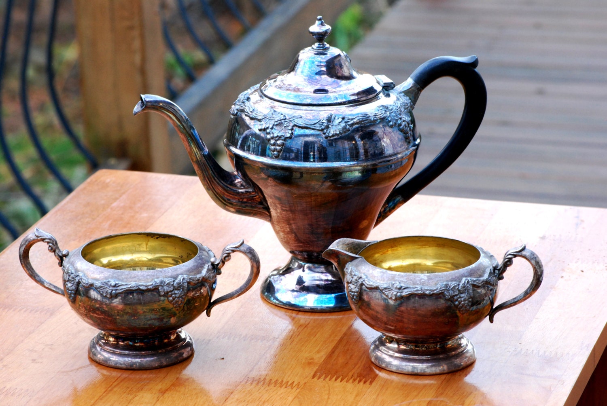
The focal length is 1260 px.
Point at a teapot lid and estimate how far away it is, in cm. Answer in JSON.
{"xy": [321, 76], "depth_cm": 96.5}
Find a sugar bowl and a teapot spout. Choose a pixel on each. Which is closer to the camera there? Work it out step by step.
Sugar bowl: at (139, 292), depth ≈ 87.9 cm
Teapot spout: at (207, 163), depth ≈ 99.6 cm
Compare the depths: 87.9 < 99.6
Answer: sugar bowl
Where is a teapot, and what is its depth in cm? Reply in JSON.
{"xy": [325, 157], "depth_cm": 93.7}
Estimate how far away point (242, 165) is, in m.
0.976
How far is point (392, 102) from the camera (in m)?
0.972
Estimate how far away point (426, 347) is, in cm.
91.1
